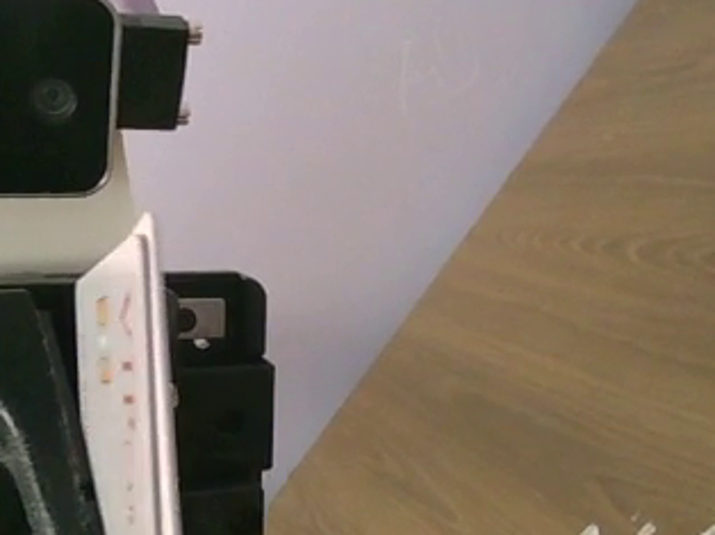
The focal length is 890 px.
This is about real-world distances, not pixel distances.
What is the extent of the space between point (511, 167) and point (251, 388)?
0.695 meters

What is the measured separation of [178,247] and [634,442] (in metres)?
0.432

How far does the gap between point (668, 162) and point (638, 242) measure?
2.78 inches

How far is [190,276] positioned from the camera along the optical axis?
20.8 cm

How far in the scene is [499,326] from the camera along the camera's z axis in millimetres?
669

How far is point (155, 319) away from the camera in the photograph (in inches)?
4.11

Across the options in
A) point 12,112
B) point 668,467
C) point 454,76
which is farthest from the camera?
point 454,76

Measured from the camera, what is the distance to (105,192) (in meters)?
0.183

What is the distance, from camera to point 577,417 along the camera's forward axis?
53.2 cm

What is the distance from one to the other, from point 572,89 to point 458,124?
0.333ft

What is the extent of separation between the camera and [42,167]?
17.3 cm

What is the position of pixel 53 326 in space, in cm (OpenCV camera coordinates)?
(-6.0, 1.2, 16.9)

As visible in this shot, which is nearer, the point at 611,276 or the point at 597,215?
the point at 611,276

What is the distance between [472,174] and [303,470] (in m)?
0.315

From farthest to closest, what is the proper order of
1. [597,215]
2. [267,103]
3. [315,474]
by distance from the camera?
[267,103], [315,474], [597,215]

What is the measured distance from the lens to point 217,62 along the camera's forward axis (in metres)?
0.772

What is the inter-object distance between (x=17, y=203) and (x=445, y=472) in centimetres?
46.4

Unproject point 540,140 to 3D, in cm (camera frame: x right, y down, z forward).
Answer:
(15.8, -11.0, 82.3)

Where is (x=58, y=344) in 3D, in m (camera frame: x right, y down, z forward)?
(-0.054, 0.014, 0.156)

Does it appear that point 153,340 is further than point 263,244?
No

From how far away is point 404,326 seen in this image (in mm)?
794

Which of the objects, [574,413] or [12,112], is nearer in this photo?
[12,112]

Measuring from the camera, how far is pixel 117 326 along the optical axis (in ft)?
0.363
